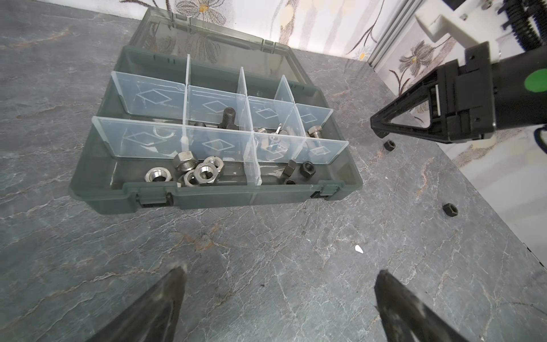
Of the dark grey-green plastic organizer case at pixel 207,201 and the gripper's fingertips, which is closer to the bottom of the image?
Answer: The gripper's fingertips
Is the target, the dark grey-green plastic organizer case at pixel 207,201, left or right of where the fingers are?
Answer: Left
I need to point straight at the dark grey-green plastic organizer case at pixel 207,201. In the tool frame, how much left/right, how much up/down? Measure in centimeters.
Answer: 7.1 centimeters to the left / 2.7 centimeters down
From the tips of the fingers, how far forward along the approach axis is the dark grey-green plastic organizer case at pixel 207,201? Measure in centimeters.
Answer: 9.9 centimeters
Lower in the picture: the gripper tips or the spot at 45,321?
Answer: The spot at 45,321
